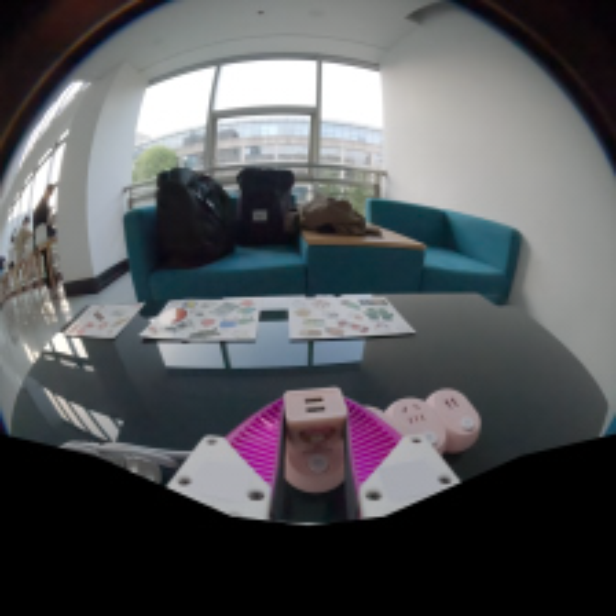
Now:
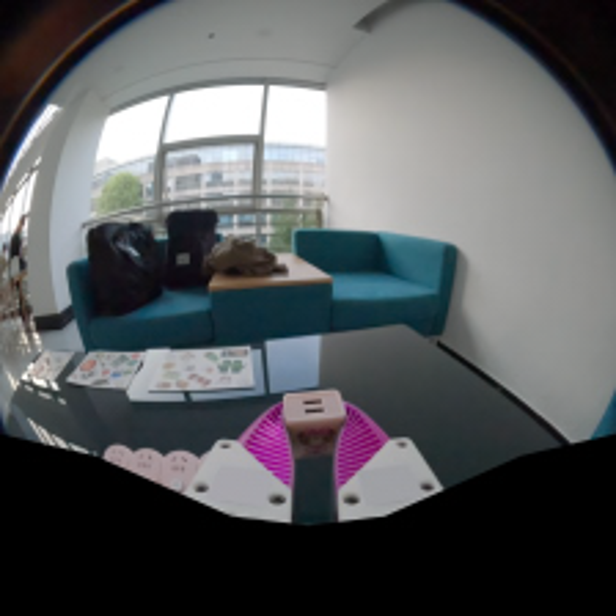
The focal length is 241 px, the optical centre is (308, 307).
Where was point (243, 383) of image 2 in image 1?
[401, 328]
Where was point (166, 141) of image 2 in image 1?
[217, 108]
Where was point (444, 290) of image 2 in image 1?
[509, 271]
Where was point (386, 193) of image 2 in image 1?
[451, 174]
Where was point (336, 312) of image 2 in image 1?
[426, 277]
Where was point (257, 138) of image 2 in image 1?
[314, 110]
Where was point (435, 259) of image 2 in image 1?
[503, 242]
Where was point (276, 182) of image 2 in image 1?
[334, 154]
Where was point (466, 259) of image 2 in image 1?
[528, 246]
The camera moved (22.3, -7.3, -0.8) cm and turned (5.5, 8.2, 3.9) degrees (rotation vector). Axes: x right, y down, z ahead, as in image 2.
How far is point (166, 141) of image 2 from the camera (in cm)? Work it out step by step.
Same point in image 1: (217, 108)
Lens distortion: too large to triangulate
Depth by eye: about 211.4 cm
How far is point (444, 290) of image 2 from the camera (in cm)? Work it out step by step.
Same point in image 1: (509, 271)
Lens distortion: too large to triangulate
Depth by eye: about 112.3 cm
